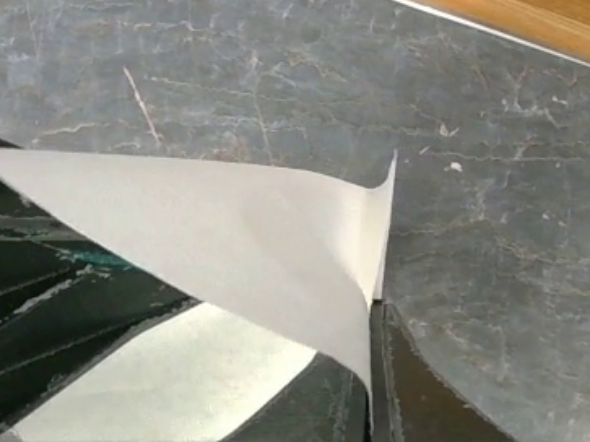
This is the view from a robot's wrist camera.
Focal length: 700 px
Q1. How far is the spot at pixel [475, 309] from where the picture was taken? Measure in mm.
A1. 423 millimetres

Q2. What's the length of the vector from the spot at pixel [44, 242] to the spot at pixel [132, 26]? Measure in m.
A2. 0.434 metres

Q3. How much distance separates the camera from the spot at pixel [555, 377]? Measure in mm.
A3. 401 millimetres

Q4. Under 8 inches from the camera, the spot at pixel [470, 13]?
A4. No

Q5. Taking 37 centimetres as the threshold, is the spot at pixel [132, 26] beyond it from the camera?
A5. Yes

